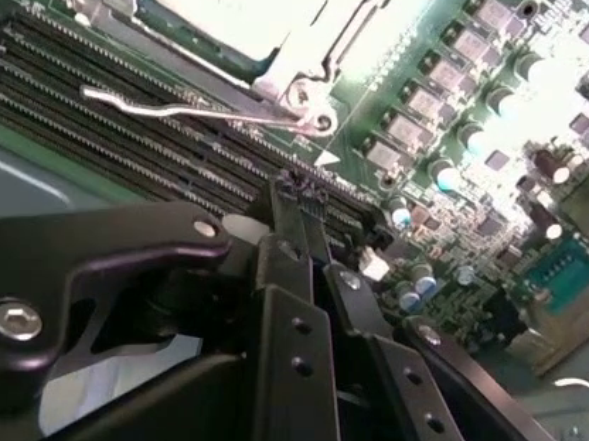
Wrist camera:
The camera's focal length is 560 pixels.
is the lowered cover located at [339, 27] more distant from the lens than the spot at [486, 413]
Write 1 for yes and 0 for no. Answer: 1
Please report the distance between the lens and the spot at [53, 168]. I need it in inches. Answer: 7.3 inches
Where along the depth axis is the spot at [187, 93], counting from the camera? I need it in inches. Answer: 6.9 inches
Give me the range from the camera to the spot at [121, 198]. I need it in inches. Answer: 7.6 inches
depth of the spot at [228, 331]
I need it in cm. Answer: 10.4 centimeters
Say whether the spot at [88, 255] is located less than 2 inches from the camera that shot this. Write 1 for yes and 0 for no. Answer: 0
